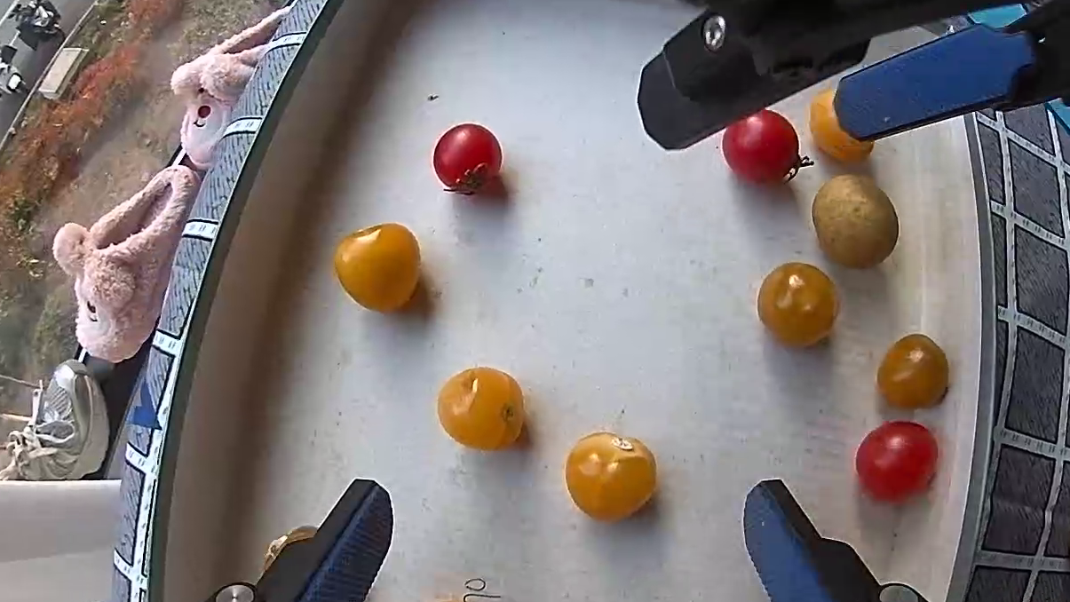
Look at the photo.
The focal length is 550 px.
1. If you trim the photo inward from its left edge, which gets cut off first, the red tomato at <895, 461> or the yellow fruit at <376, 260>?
the yellow fruit
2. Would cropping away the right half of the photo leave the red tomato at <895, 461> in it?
no
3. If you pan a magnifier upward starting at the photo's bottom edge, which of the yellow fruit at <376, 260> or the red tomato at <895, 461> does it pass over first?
the red tomato
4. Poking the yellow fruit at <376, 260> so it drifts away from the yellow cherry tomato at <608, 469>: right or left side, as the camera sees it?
right
